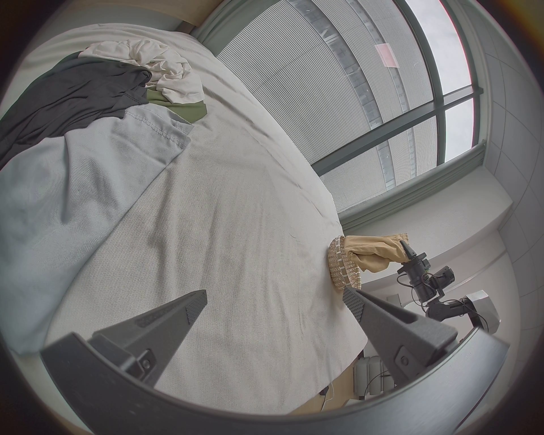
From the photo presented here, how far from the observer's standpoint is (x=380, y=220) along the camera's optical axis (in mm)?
1721

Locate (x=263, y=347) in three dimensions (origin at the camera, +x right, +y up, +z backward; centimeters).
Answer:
(-1.4, -21.9, -19.8)

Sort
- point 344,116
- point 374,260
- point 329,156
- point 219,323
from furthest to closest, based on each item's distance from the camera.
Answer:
1. point 329,156
2. point 344,116
3. point 374,260
4. point 219,323

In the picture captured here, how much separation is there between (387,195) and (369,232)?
0.562 metres

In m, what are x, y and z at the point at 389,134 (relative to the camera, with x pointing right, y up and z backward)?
(1.079, 0.768, -1.008)

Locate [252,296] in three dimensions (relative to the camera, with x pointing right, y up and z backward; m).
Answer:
(-0.033, -0.135, -0.233)

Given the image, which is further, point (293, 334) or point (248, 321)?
point (293, 334)

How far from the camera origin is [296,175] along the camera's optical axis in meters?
0.709

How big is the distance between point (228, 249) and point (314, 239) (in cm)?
39.9

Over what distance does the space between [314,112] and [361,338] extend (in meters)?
1.623

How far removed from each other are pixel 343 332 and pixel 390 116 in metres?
1.728

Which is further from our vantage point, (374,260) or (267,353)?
(374,260)

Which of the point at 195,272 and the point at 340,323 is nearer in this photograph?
the point at 195,272

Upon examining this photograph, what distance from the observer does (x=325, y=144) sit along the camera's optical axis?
4.157ft

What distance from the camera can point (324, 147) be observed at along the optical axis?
128.7 centimetres

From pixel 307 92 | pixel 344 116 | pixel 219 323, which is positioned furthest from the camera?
pixel 344 116

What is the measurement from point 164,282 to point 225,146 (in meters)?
0.326

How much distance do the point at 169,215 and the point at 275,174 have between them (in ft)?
1.282

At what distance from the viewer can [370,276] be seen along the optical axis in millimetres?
1552

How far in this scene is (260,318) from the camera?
0.735 ft

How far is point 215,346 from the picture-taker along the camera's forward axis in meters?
0.147

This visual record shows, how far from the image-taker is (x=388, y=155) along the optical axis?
1.191 meters

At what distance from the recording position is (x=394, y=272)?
4.539 ft
